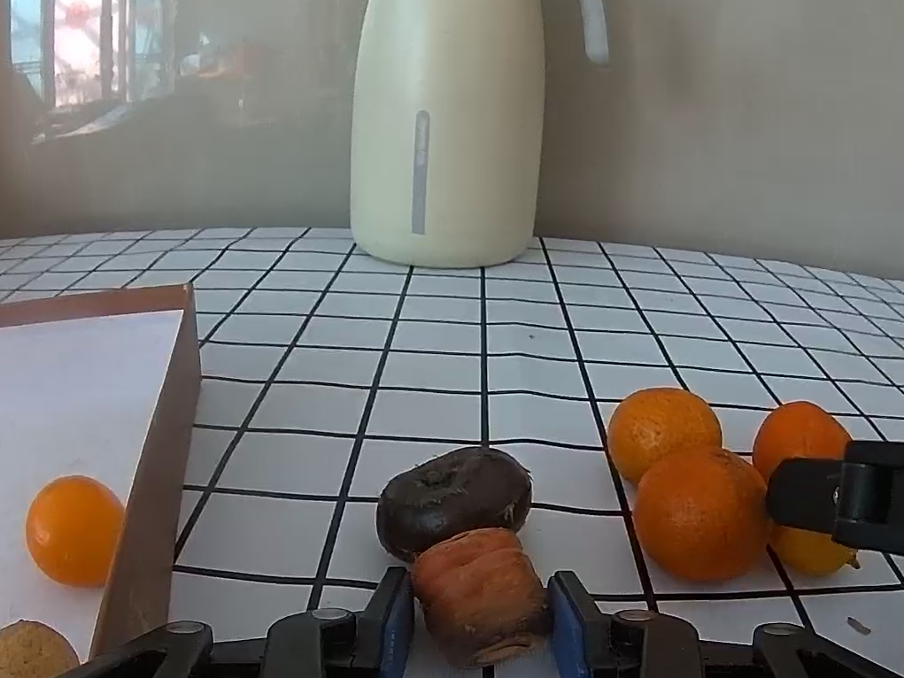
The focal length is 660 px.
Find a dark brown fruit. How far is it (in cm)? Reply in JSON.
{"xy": [470, 489], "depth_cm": 17.5}
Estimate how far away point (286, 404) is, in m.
0.265
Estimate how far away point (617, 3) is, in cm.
45.1
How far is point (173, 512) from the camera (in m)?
0.187
